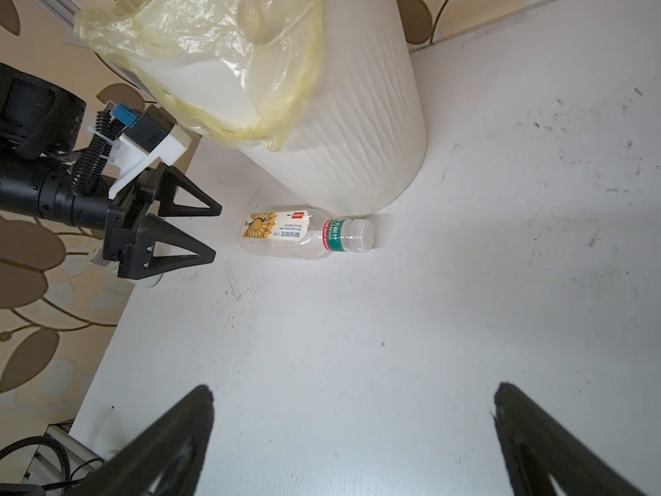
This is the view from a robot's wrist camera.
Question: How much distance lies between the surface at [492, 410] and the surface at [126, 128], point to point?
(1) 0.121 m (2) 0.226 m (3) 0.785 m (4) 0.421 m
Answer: (4)

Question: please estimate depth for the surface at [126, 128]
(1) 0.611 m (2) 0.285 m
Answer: (2)

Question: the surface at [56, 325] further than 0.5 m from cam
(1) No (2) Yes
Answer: (2)

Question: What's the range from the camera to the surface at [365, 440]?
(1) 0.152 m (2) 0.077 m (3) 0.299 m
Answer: (3)

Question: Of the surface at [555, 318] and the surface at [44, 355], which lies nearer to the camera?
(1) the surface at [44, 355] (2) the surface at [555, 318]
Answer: (2)

